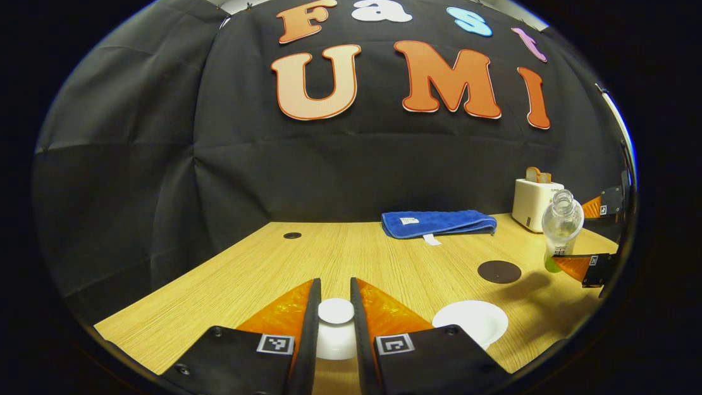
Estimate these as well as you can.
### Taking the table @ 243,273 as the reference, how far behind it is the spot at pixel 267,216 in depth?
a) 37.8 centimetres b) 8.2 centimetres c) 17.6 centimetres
a

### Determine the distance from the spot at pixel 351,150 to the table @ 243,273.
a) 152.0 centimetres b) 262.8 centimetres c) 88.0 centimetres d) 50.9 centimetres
d

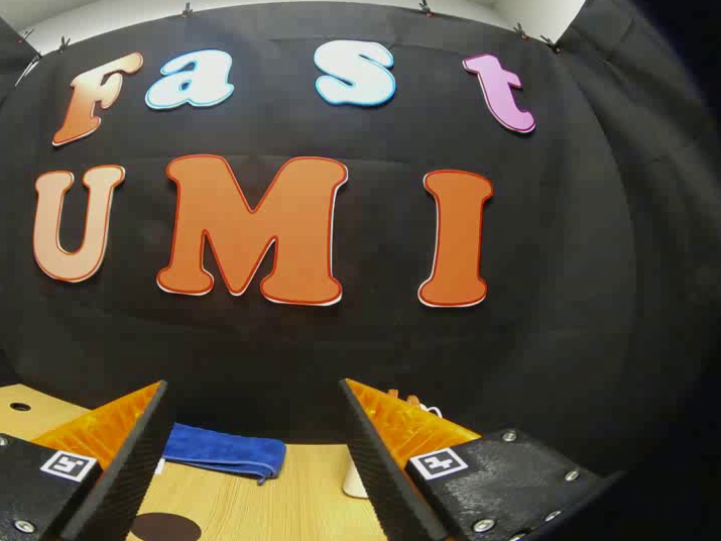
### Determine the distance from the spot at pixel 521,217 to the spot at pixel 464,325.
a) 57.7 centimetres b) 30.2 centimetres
b

